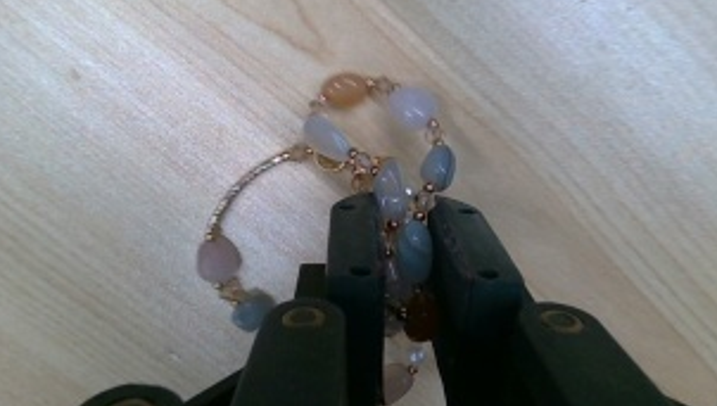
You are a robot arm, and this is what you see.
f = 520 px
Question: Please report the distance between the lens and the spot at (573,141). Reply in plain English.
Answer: I'd say 4.6 inches.

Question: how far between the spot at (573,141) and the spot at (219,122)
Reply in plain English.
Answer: ~3.1 inches

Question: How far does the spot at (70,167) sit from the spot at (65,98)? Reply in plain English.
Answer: Just about 0.6 inches.

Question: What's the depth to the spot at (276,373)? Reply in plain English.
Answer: Roughly 2.4 inches.

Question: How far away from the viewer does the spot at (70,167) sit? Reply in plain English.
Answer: It's roughly 4.7 inches from the lens.

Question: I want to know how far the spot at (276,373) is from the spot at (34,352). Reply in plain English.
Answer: Close to 3.9 inches.

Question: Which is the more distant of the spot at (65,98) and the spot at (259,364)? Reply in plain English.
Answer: My answer is the spot at (65,98).

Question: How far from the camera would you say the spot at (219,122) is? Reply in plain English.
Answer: Somewhere near 4.6 inches.

